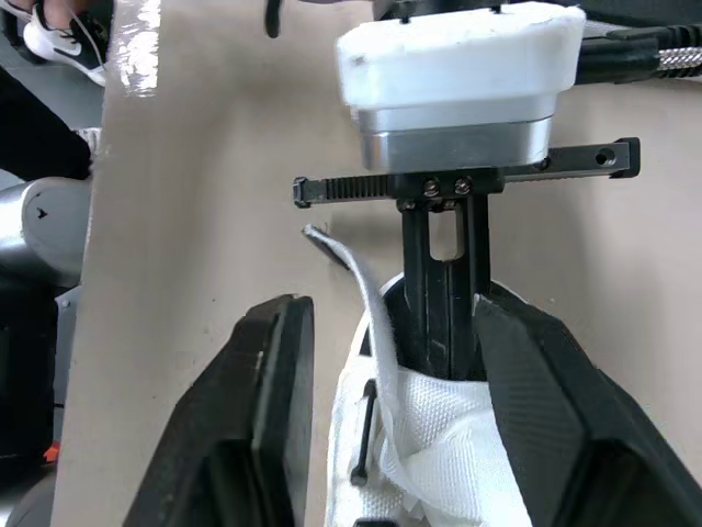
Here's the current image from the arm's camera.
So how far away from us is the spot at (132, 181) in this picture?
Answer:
Approx. 0.218m.
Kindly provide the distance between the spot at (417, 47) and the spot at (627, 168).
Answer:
Approx. 0.089m.
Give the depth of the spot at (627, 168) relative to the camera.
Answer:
Approx. 0.133m.
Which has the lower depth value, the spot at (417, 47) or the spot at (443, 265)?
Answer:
The spot at (417, 47).
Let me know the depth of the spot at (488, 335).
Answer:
Approx. 0.098m.
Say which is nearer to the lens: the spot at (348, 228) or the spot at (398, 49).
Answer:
The spot at (398, 49).
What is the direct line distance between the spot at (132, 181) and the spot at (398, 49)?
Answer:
Approx. 0.180m.
